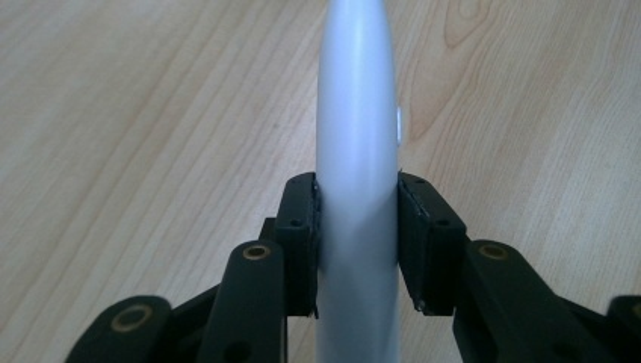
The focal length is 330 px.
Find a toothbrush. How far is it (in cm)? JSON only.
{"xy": [357, 127], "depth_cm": 9.3}
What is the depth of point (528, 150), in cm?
16.5
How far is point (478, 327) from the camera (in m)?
0.066
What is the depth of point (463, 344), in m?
0.071
